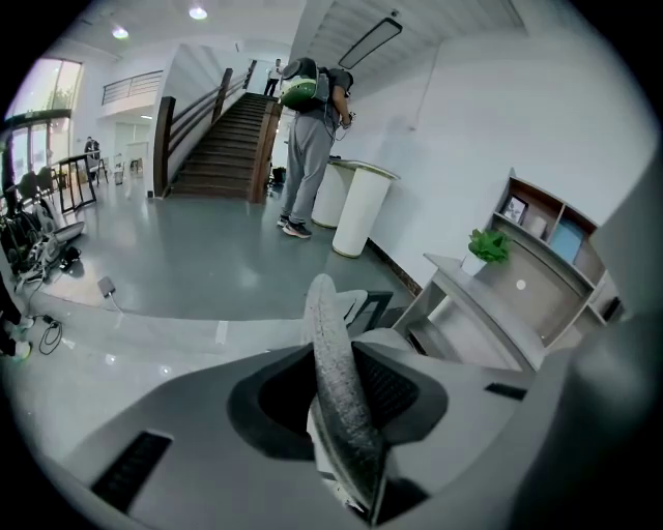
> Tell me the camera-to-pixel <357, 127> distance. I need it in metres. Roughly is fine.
Approximately 1.9 m.
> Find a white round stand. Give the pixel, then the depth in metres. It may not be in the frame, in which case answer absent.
<357, 207>, 1.1 m
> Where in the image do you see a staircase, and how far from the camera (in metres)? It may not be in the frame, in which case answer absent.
<223, 144>, 2.0 m
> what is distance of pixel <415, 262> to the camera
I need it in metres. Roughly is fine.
Estimated at 1.1 m.
